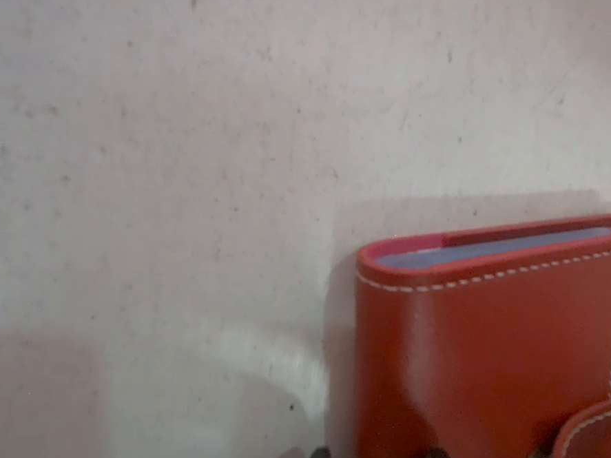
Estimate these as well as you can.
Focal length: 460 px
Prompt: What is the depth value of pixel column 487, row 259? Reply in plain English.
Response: Looks like 8.8 centimetres.

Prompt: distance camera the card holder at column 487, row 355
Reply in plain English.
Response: 9.2 centimetres from the camera.

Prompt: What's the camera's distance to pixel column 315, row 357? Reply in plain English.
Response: Maybe 9.8 centimetres.

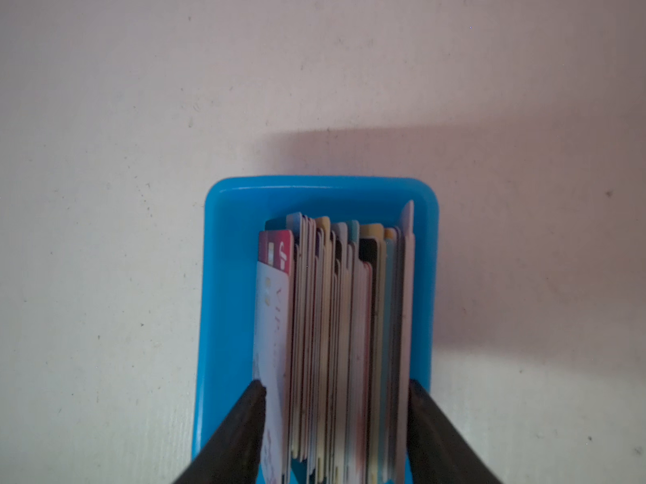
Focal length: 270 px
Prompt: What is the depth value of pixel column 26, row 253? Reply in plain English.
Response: Looks like 20.1 centimetres.

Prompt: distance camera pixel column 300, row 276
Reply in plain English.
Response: 9.8 centimetres from the camera.

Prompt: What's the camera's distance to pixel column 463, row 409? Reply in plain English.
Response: Maybe 12.9 centimetres.

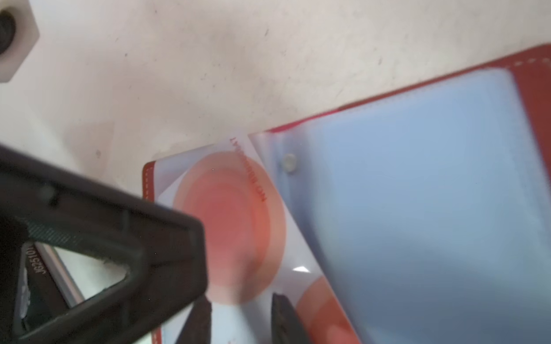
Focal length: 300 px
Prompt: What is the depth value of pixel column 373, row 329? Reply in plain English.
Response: Looks like 10.2 centimetres.

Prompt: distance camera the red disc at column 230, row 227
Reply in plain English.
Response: 11.4 centimetres from the camera.

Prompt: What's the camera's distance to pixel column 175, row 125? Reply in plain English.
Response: Maybe 14.8 centimetres.

